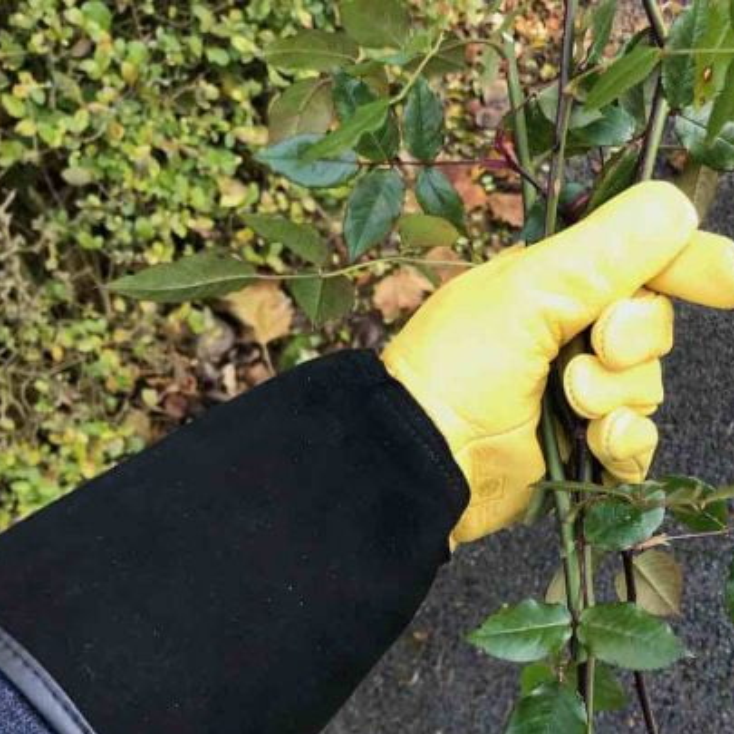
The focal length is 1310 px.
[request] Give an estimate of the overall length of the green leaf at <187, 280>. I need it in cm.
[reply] Roughly 6.4 cm.
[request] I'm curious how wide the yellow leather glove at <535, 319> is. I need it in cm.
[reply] I'd put it at 11.8 cm.
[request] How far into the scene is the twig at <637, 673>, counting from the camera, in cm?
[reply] Around 55.3 cm.
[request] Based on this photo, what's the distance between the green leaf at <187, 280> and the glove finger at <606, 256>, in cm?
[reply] Roughly 18.5 cm in a straight line.
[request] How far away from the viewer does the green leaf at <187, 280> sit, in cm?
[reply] Roughly 56.3 cm from the viewpoint.
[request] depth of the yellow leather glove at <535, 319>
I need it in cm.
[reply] The yellow leather glove at <535, 319> sits about 60.7 cm away.
